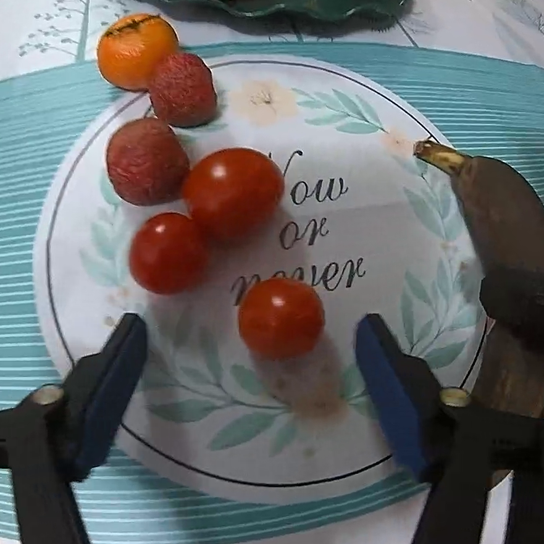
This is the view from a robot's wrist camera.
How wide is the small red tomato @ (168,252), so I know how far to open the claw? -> 2.6 centimetres
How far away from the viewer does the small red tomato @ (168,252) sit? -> 11.7 centimetres
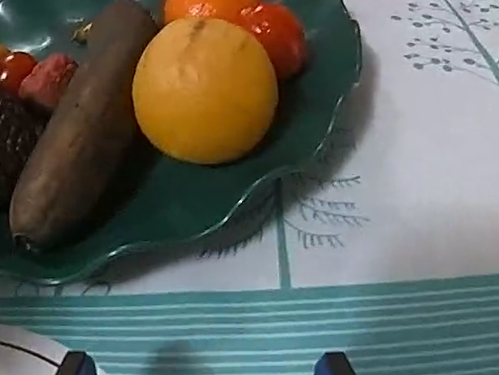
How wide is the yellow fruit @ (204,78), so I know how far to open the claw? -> 5.0 centimetres
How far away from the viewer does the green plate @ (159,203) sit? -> 17.9 centimetres
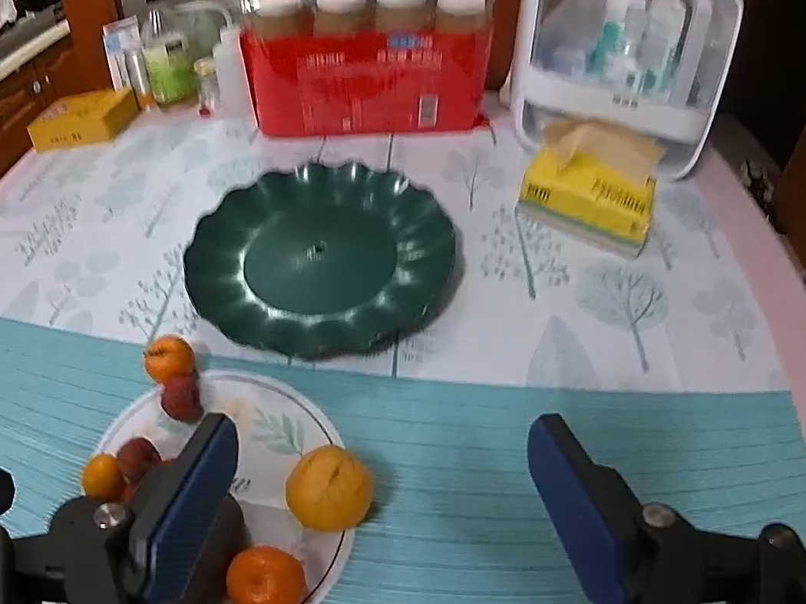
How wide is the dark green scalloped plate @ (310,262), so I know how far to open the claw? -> 23.8 centimetres
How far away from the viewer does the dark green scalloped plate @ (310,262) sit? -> 41.4 centimetres
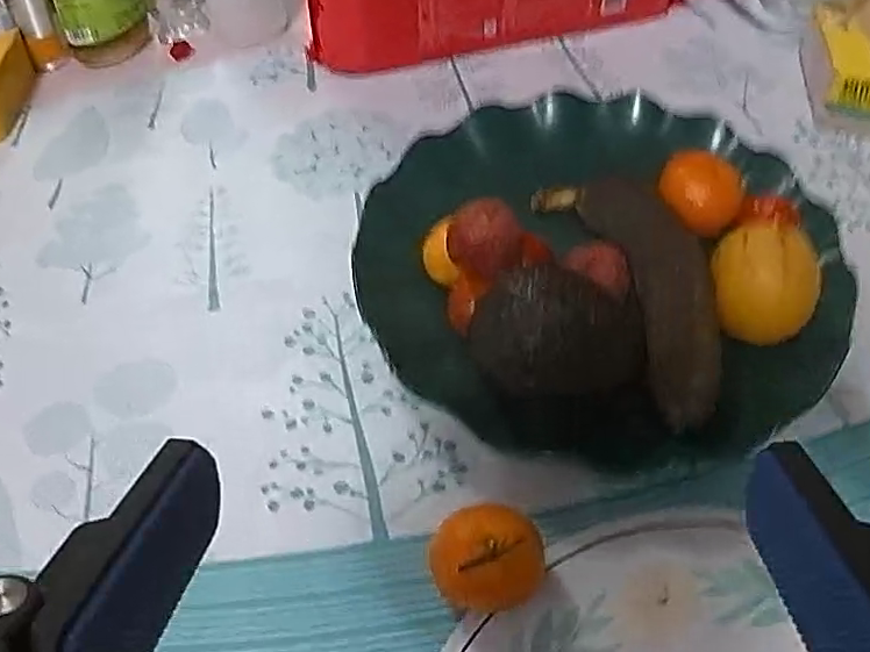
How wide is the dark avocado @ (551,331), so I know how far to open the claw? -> 6.9 centimetres
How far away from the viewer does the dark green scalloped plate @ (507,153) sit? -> 39.7 centimetres
